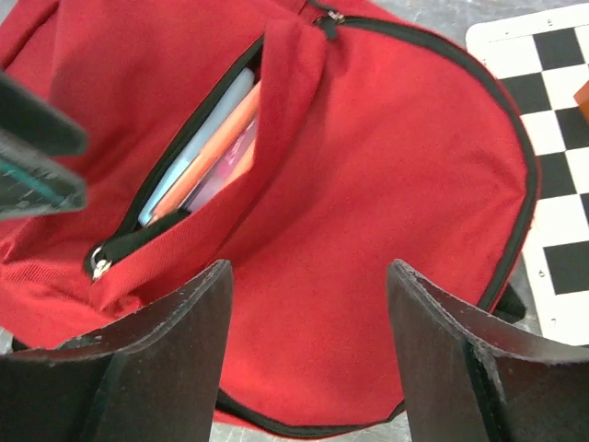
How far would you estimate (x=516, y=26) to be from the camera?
34.2 cm

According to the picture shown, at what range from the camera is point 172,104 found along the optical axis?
24.9 centimetres

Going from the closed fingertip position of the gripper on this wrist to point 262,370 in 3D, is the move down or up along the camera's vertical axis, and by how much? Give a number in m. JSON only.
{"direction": "down", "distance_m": 0.076}

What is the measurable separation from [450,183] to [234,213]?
0.459 feet

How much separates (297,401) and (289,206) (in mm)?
125

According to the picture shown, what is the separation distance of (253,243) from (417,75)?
6.23 inches

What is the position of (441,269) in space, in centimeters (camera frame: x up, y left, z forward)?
(-3.1, -9.4, 25.1)

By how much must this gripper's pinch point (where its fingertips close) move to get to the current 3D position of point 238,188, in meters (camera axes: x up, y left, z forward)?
(0.035, 0.036, 0.071)

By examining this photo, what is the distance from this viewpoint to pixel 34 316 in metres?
0.283

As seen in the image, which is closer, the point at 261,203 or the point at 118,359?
the point at 118,359

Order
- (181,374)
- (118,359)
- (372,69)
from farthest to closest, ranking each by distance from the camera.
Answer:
(372,69)
(181,374)
(118,359)

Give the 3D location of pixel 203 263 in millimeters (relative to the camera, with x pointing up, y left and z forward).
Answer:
(-26, 55, 243)

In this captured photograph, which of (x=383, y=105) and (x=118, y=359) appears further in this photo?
(x=383, y=105)

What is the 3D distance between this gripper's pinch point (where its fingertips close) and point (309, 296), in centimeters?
12.0

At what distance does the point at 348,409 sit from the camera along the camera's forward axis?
244mm

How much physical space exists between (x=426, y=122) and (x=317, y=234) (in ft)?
0.346

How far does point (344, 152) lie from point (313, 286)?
0.309ft

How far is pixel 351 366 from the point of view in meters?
0.250

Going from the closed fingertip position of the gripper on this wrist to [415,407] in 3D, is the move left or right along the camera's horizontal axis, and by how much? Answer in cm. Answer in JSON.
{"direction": "right", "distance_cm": 2.7}

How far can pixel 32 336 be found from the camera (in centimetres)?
29.3

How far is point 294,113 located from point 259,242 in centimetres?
8.7

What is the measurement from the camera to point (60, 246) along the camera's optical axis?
221 mm

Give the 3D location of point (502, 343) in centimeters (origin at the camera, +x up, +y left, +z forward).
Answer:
(-2.3, -3.8, 7.1)

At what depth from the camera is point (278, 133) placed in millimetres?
249

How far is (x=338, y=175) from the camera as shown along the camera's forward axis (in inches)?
10.83

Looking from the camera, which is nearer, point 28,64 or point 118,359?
point 118,359

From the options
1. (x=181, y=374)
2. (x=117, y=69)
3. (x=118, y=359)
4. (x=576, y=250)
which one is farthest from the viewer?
(x=576, y=250)
